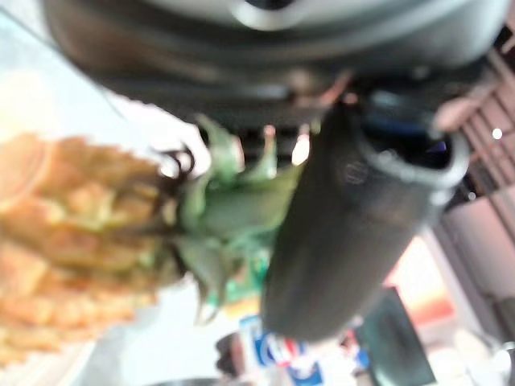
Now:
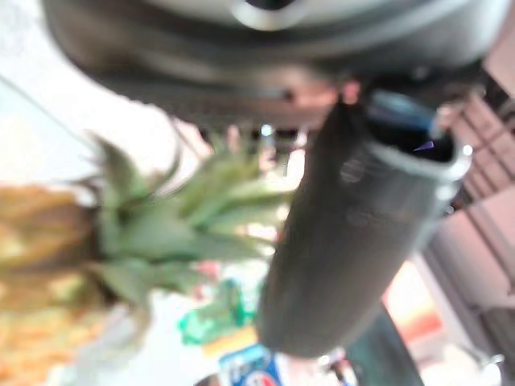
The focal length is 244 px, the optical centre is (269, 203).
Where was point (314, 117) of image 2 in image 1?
on the gripper
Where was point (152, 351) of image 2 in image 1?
[177, 310]
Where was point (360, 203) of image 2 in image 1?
on the gripper
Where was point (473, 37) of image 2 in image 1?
on the gripper
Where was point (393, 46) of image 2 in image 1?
on the gripper
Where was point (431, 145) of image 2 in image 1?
on the gripper
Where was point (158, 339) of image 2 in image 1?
[182, 300]
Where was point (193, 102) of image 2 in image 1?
on the gripper
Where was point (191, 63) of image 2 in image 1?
on the gripper
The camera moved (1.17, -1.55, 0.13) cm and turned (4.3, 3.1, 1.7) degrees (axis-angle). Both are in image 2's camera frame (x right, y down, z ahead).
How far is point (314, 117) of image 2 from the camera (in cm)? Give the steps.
Same point in image 1: it moves with the camera, so can't triangulate
Depth ≈ 5.9 cm
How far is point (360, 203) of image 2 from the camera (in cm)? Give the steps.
Same point in image 1: it moves with the camera, so can't triangulate
Depth ≈ 5.1 cm
